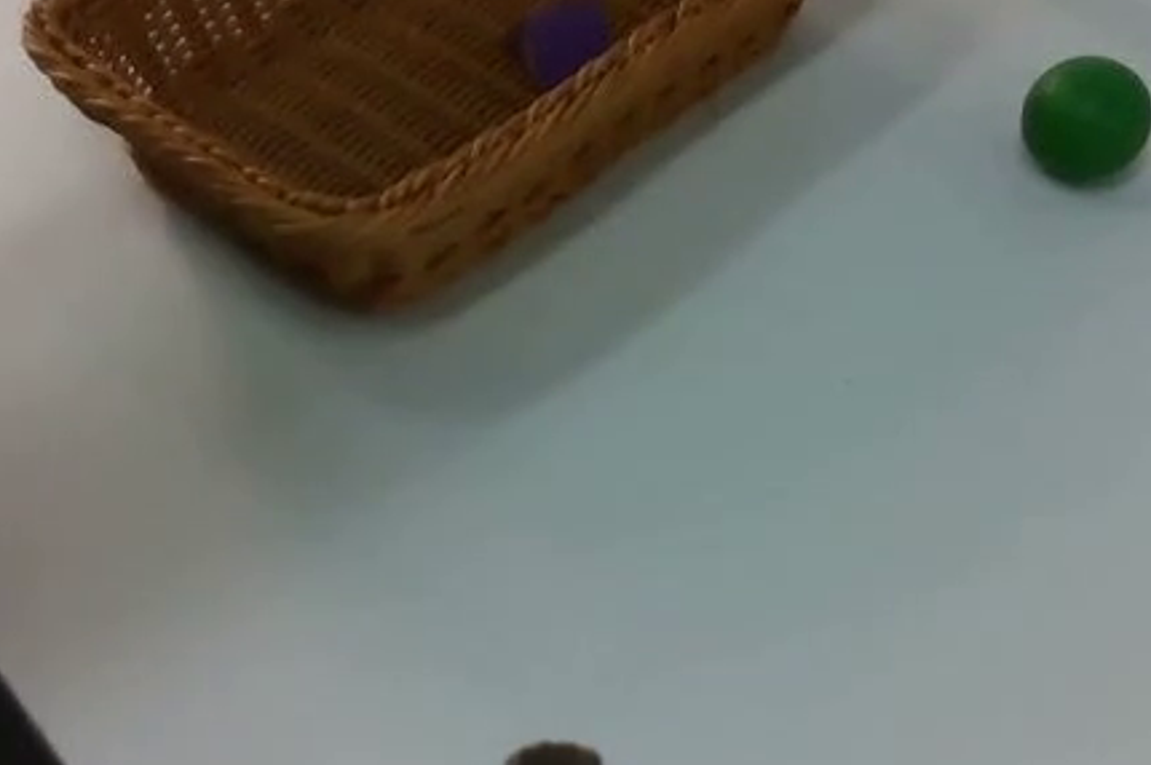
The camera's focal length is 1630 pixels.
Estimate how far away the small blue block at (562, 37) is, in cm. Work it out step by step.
Real size ≈ 3.7 cm
Opposite edges: (522, 61), (605, 13)
Size in pixels = √((605 - 522)² + (61 - 13)²) = 96 px
Distance = focal length · real size / size in pixels = 1630 · 3.7 / 96 = 62.8 cm
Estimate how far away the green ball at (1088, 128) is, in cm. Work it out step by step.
Real size ≈ 4.5 cm
Opposite edges: (1088, 57), (1088, 185)
Size in pixels = 185 - 57 = 128 px
Distance = focal length · real size / size in pixels = 1630 · 4.5 / 128 = 57.3 cm
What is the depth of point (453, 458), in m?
0.517
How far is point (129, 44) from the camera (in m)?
0.617
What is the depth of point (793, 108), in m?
0.635
